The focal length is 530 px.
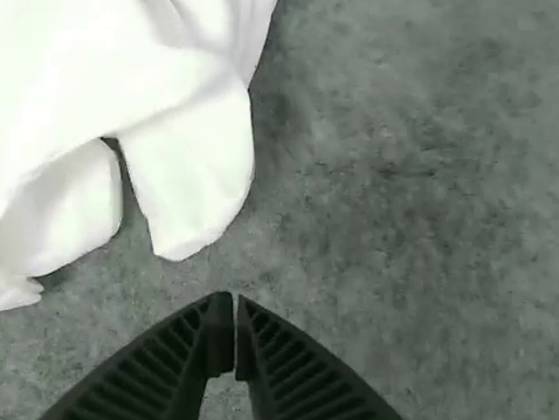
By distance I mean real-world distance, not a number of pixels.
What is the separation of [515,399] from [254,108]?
17.0cm

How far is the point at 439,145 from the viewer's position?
0.730 feet

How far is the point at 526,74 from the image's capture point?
9.08 inches

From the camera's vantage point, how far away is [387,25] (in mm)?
217

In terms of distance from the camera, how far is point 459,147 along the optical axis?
0.736 feet

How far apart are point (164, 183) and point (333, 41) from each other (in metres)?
0.09

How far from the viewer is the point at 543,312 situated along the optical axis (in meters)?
0.23

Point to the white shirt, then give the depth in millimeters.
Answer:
[35, 112], 161 millimeters

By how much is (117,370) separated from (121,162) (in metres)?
0.11

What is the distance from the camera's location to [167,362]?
106mm

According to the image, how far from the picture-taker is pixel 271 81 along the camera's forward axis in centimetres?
20.7

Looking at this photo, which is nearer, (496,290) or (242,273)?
(242,273)

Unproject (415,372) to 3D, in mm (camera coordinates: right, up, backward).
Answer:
(57, -69, -224)

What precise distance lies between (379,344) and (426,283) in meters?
0.03

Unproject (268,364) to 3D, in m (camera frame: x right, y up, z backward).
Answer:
(-0.002, -0.031, -0.104)

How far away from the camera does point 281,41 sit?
20.8 centimetres

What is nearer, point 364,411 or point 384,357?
point 364,411

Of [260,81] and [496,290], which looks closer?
[260,81]
